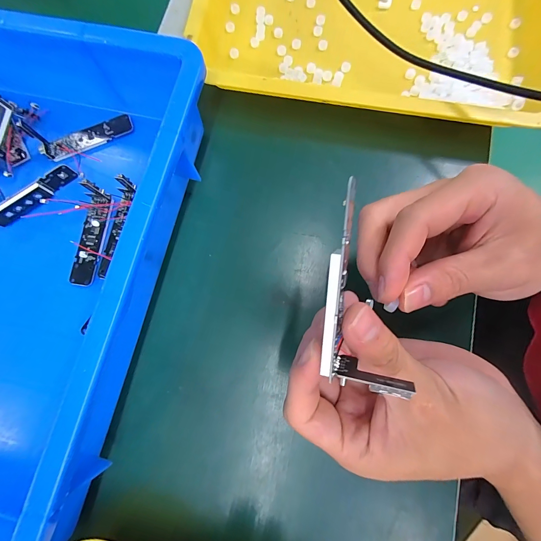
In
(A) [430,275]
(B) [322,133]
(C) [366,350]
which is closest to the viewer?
(C) [366,350]

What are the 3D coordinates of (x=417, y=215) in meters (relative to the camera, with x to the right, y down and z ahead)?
(0.071, -0.027, 0.139)

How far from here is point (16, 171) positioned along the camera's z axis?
0.256 meters

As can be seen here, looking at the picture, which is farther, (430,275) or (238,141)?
(238,141)

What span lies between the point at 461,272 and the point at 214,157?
0.716ft

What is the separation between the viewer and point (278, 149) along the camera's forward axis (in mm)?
265

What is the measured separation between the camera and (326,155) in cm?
26.6

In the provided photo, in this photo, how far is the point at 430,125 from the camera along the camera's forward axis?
9.55 inches

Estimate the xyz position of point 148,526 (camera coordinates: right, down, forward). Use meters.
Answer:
(-0.084, 0.176, 0.197)

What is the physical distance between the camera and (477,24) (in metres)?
0.276

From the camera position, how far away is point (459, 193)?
142 millimetres

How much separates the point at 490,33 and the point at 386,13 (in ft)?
0.520

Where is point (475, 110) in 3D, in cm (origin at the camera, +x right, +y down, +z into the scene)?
(16.6, -13.0, 23.2)

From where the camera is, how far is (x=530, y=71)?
0.351 meters

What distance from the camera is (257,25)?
0.282 m

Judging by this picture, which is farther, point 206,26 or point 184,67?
point 206,26

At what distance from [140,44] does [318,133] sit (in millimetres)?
150

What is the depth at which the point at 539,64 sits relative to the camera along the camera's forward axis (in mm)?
345

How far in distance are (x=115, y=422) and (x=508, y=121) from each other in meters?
0.391

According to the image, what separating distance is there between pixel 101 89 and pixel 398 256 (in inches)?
10.93

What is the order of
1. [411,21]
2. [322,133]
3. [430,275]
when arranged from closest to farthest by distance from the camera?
[430,275] < [322,133] < [411,21]

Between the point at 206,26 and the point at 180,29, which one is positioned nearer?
the point at 206,26

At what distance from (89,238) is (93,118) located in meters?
0.121
